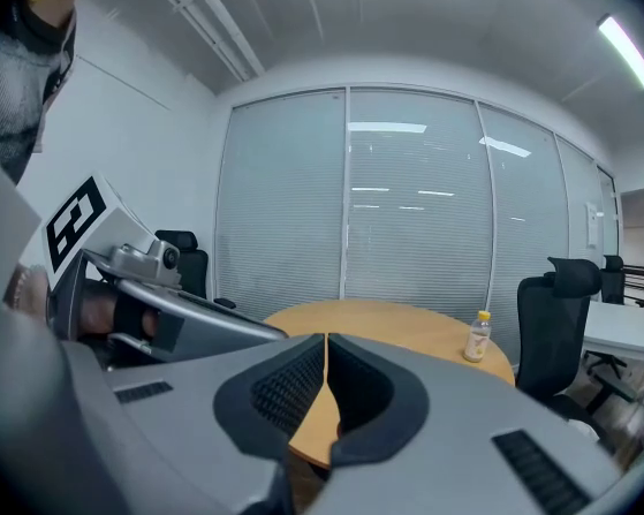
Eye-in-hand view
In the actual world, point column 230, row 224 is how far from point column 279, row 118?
98.1 centimeters.

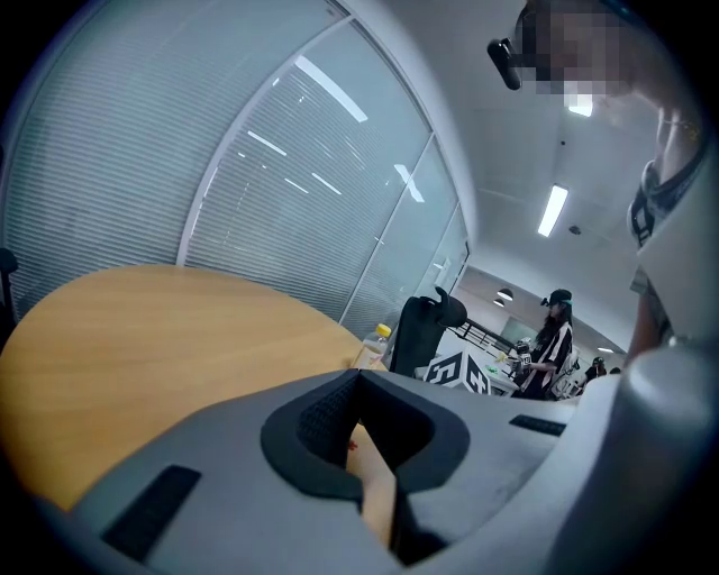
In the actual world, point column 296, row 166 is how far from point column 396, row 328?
198.8 centimeters.

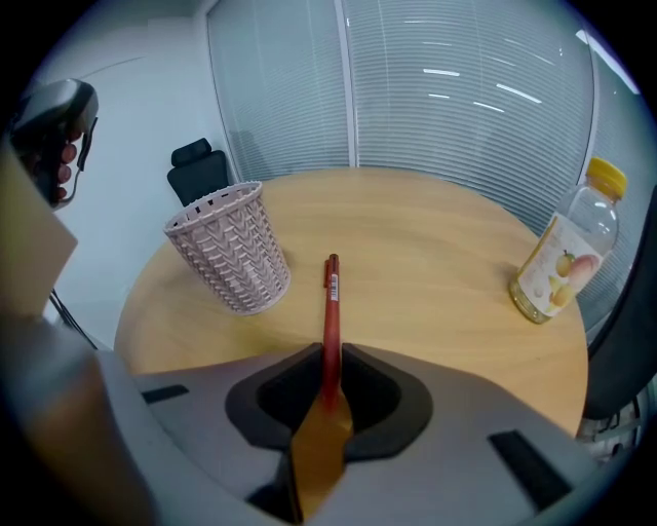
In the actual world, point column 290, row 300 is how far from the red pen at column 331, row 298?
4.4 centimeters.

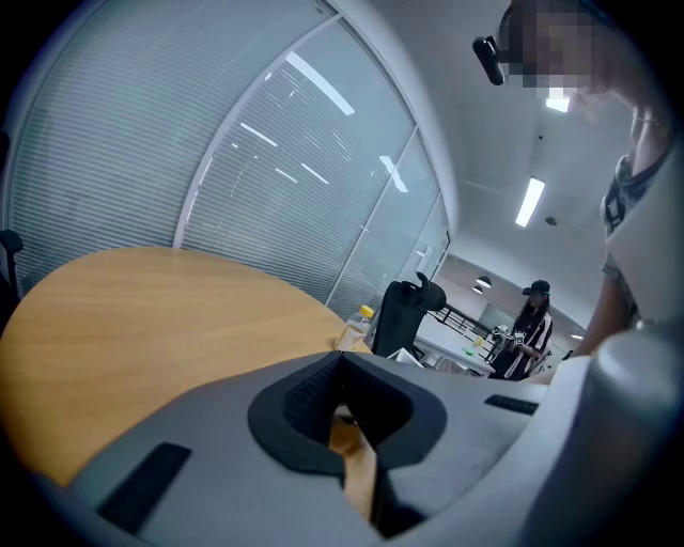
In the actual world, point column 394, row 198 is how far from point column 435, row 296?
100.3 centimeters.

